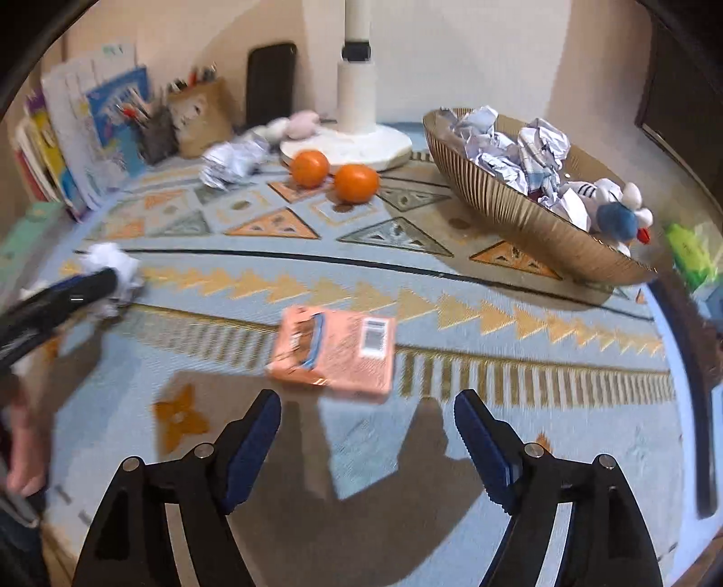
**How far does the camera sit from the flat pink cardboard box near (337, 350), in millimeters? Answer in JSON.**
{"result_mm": 128}

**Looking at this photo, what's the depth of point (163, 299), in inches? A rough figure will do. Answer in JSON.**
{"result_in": 7}

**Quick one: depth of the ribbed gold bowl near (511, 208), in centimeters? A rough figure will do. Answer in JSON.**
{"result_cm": 14}

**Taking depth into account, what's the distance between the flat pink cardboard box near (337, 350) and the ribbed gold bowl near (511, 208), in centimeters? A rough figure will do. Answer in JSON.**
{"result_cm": 13}

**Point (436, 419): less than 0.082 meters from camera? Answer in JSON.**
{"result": false}

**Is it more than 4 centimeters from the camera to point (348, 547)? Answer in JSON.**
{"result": true}

